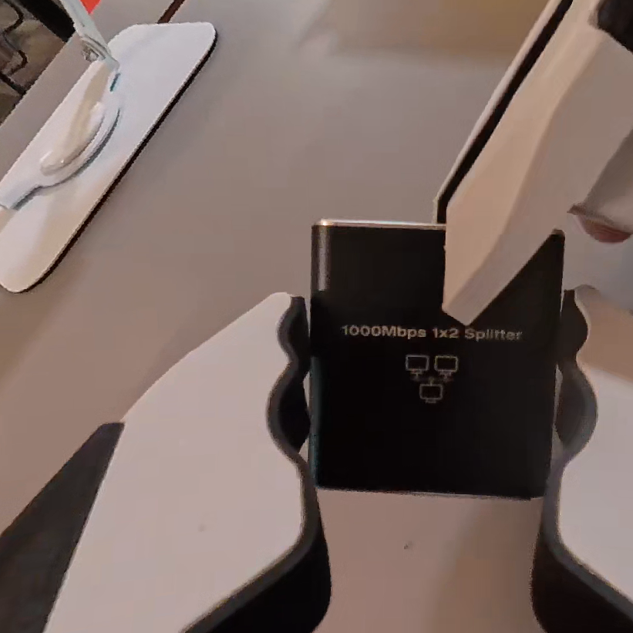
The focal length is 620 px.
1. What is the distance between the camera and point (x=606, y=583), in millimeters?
62 millimeters
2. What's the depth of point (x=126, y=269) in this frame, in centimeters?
37.9 centimeters
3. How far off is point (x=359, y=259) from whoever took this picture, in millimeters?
128 millimeters
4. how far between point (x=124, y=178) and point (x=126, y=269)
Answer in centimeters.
8.9 centimeters
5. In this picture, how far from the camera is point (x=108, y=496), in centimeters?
8.5 centimeters
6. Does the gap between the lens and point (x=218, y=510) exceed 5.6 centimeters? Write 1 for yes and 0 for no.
1
